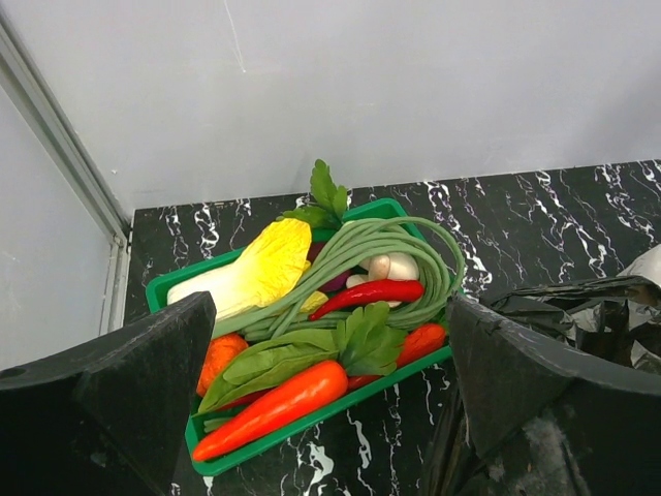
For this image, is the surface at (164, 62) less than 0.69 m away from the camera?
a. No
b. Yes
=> b. Yes
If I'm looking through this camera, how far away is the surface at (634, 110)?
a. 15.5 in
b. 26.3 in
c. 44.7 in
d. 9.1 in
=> b. 26.3 in
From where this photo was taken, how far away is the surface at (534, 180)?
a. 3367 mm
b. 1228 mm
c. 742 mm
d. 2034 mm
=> c. 742 mm
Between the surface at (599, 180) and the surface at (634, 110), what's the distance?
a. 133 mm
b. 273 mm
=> a. 133 mm
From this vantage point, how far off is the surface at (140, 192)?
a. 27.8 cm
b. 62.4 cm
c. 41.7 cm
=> b. 62.4 cm
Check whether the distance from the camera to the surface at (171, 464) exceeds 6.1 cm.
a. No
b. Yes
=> b. Yes
